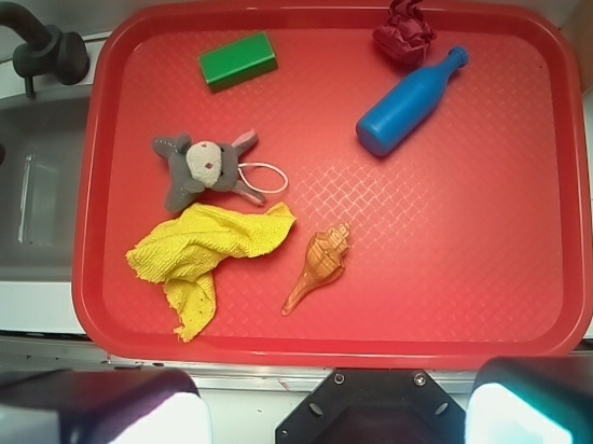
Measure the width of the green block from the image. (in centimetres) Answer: roughly 3.5 cm
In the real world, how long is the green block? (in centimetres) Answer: roughly 6.3 cm
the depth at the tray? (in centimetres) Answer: roughly 28.5 cm
